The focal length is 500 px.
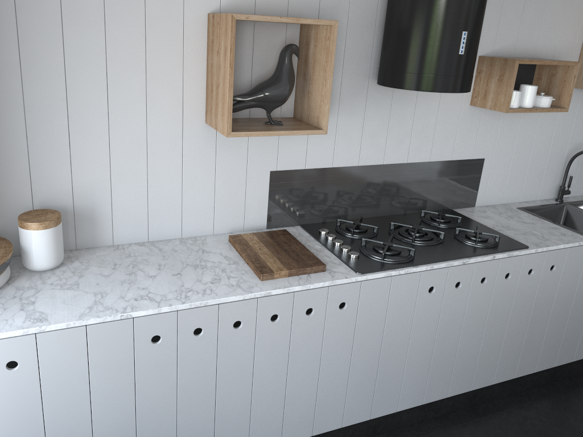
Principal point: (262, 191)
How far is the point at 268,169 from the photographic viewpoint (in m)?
2.39

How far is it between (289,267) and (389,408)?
3.10 feet

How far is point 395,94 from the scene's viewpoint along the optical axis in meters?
2.53

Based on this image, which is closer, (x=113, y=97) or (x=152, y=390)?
(x=152, y=390)

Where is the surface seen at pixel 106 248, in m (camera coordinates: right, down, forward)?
(-0.67, 0.25, 2.18)

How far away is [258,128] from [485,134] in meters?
1.51

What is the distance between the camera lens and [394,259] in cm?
219

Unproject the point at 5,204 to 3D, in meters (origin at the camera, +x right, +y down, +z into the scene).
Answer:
(-1.01, 0.05, 1.99)

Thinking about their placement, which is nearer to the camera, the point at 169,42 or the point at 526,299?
the point at 169,42

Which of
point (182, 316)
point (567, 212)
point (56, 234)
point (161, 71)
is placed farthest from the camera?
point (567, 212)

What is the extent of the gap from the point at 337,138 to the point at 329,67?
53 cm

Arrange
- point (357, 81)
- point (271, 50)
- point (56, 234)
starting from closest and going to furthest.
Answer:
point (56, 234), point (271, 50), point (357, 81)

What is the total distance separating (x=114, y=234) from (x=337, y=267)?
97 centimetres

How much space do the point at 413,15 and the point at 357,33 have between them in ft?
1.06

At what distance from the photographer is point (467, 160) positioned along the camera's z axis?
112 inches

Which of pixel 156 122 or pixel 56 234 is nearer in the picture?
pixel 56 234

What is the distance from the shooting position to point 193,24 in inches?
80.6

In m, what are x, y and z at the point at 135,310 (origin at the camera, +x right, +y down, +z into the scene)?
(-0.44, 0.41, 1.73)

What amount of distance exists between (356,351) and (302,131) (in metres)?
0.98

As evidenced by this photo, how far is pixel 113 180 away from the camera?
6.95ft

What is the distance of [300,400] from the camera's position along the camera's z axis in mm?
2143

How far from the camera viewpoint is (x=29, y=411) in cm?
168

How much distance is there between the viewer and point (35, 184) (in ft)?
6.58
